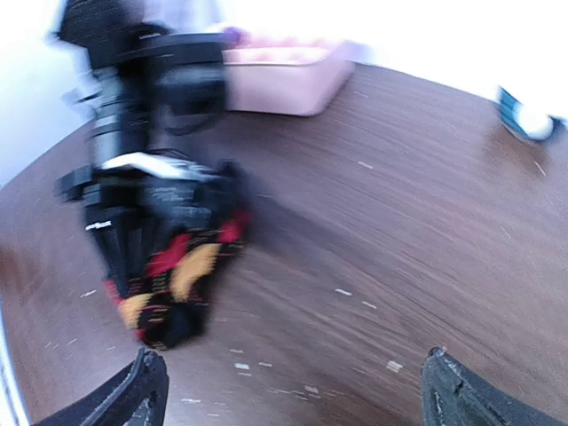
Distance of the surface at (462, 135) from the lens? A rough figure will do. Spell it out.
Thirty-three centimetres
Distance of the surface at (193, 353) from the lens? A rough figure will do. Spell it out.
Nineteen centimetres
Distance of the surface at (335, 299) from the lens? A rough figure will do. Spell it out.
Twenty-one centimetres
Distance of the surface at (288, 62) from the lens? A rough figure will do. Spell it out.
Thirty-four centimetres
